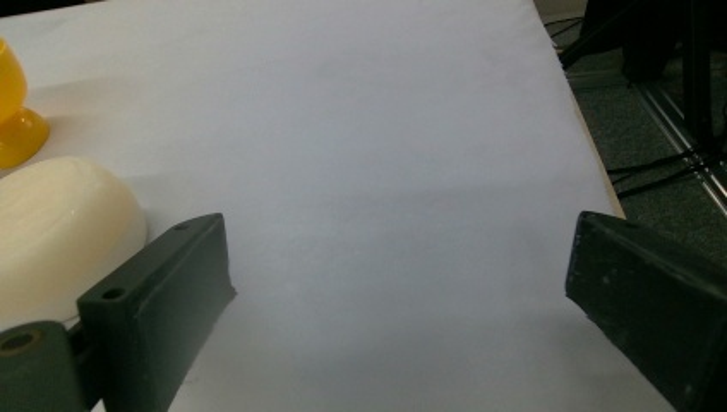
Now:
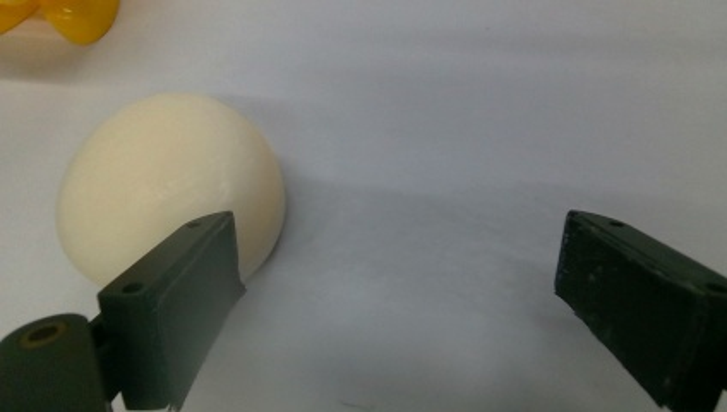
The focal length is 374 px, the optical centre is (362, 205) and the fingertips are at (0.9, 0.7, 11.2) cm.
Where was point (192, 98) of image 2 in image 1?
[82, 164]
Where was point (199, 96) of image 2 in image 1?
[90, 164]
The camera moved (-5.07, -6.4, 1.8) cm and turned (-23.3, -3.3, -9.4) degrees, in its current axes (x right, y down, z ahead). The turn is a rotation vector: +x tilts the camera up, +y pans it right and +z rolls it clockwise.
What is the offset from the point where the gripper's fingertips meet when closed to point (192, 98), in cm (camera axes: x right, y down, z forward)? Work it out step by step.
In image 1: (82, 164)
Lens distortion: small
Without the rotation = (82, 164) rotated by (23.3, 3.3, 9.4) degrees = (96, -54)
Disparity in y = -54 − 98 = -152 px
Pixels from centre = -54 − 205 = -259 px
Depth = (focal length × move down − pixels from centre × move ahead) / disparity = (374 × (-6.4) − (-259) × 1.8) / (-152) = (-2393.6 − (-466.2)) / (-152) = -1927.4 / (-152) = 12.7 cm
Right of the camera = (x − centre x) × depth / focal length = (192 − 362) × 12.7 / 374 = -5.8 cm
Down from the camera = (y − centre y) × depth / focal length = (98 − 205) × 12.7 / 374 = -3.6 cm
From the fingertips = (right, down, depth) − fingertips = (-5.8, -3.6, 12.7) − (0.9, 0.7, 11.2) = (-6.7, -4.3, 1.5) cm
Would closing now pinch that exact spot? no
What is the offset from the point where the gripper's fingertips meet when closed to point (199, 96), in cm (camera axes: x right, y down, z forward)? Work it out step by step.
In image 1: (90, 164)
Lens distortion: small
Without the rotation = (90, 164) rotated by (23.3, 3.3, 9.4) degrees = (105, -52)
Disparity in y = -52 − 96 = -148 px
Pixels from centre = -52 − 205 = -257 px
Depth = (focal length × move down − pixels from centre × move ahead) / disparity = (374 × (-6.4) − (-257) × 1.8) / (-148) = (-2393.6 − (-462.6)) / (-148) = -1931 / (-148) = 13.0 cm
Right of the camera = (x − centre x) × depth / focal length = (199 − 362) × 13.0 / 374 = -5.7 cm
Down from the camera = (y − centre y) × depth / focal length = (96 − 205) × 13.0 / 374 = -3.8 cm
From the fingertips = (right, down, depth) − fingertips = (-5.7, -3.8, 13.0) − (0.9, 0.7, 11.2) = (-6.6, -4.5, 1.8) cm
Would closing now pinch that exact spot? no
